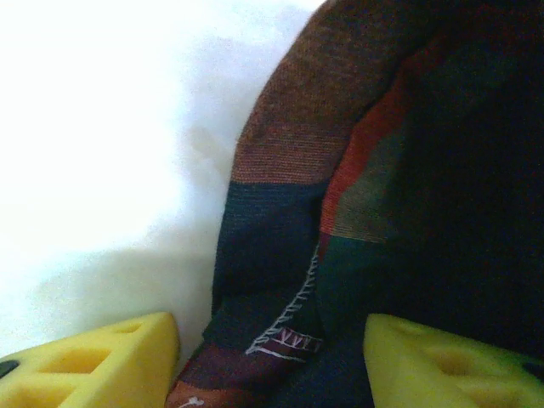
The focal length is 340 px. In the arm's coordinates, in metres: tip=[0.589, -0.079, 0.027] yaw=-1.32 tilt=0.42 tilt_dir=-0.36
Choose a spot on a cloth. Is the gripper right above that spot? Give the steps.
Cloth: pixel (386, 190)
Going straight down, the gripper lands at: (269, 328)
Offset right in the image ≈ 0.030 m
Offset up in the image ≈ 0.040 m
Image right, in the arm's axes = (cos(yaw), sin(yaw)) = (cos(-1.32), sin(-1.32)) = (0.248, -0.969)
Image up, in the arm's axes = (-sin(yaw), cos(yaw)) = (0.969, 0.248)
Move = offset right × image right + offset up × image up = 0.030 × (0.248, -0.969) + 0.040 × (0.969, 0.248) = (0.046, -0.019) m
Goal = tip + move = (0.589, -0.079) + (0.046, -0.019) = (0.635, -0.098) m
Length of the move = √(0.046² + (-0.019)²) = 0.050 m
Lined up (within 0.02 m)? 0.050 ≥ 0.02, so no
